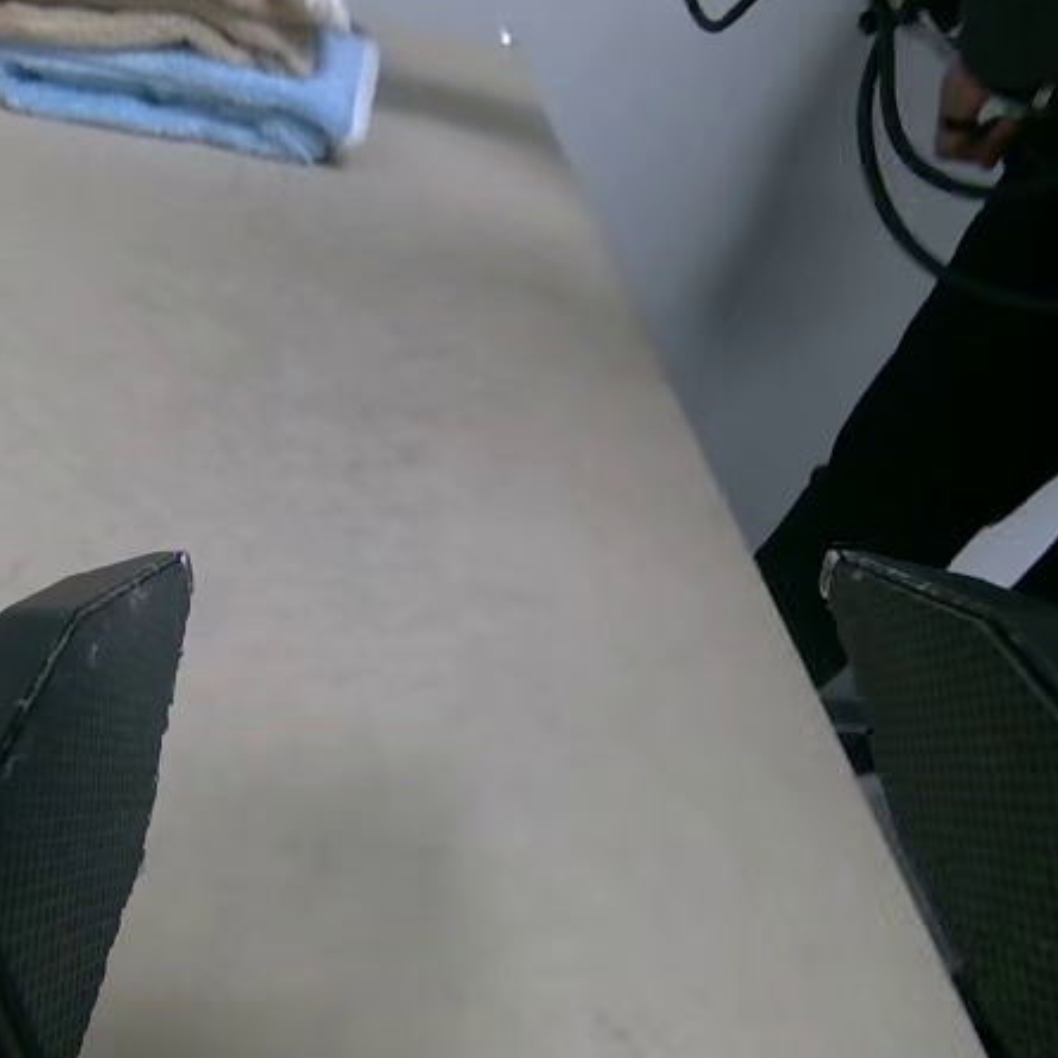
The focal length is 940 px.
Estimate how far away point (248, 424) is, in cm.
26.1
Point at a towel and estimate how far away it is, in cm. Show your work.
Position in the image: (189, 96)
Edge pixels: (4, 104), (373, 94)
Apparent span = √((373 − 4)² + (104 − 94)²) = 369 px
Real span ≈ 16.0 cm
Distance from the camera = focal length × real span / apparent span = 940 × 16.0 / 369 = 40.8 cm
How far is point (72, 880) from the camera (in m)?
0.071
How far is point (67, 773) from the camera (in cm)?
7.1
